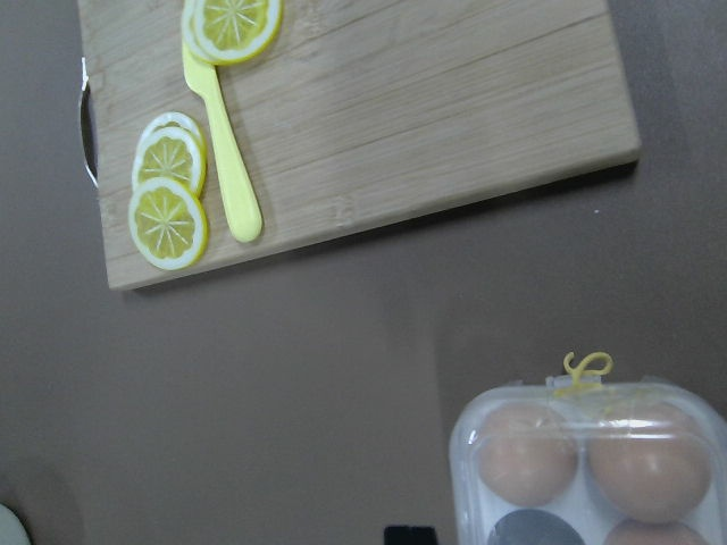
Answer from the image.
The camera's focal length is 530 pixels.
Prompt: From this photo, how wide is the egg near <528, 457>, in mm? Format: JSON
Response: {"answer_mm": 40}

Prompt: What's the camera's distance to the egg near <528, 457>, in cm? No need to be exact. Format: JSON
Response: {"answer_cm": 22}

